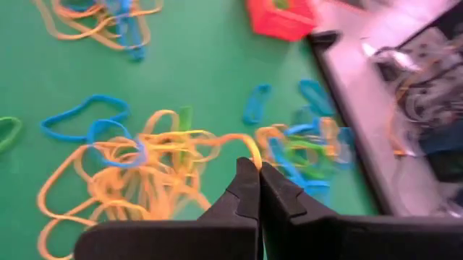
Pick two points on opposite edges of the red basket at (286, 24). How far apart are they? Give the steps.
Actual span ≈ 10.7 cm
Opposite edges: (251, 20), (315, 20)
Apparent span = 315 - 251 = 64 px
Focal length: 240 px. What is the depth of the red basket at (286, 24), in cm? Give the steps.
Depth = focal length * actual span / apparent span = 240 * 10.7 / 64 = 40.1 cm
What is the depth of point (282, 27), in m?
0.40
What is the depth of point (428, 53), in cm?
267.7
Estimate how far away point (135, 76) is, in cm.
26.8
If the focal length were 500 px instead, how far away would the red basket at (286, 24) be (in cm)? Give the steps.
Depth = focal length * actual span / apparent span = 500 * 10.7 / 64 = 83.6 cm
